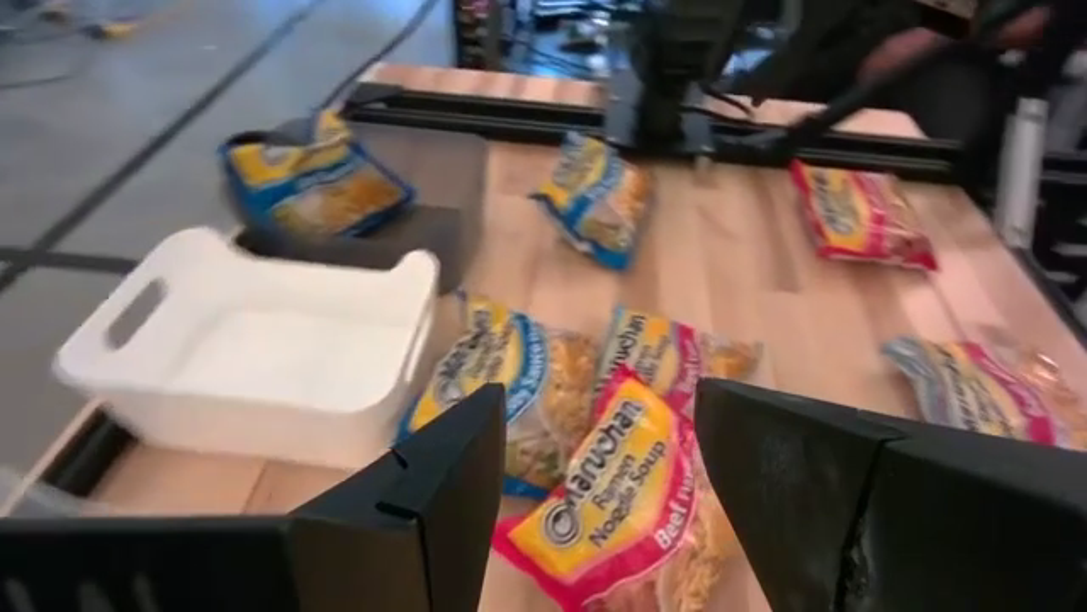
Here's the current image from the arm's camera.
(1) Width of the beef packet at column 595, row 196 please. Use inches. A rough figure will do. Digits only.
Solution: 4
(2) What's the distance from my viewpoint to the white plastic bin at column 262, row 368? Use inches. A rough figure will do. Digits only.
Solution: 16
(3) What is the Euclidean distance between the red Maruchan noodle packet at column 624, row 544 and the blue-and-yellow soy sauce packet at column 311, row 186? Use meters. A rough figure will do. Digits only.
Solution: 0.38
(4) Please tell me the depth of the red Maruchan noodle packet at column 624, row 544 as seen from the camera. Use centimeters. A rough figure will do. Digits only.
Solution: 28
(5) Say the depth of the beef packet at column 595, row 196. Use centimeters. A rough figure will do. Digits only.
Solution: 51
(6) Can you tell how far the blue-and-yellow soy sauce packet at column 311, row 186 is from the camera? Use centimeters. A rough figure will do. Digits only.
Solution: 47
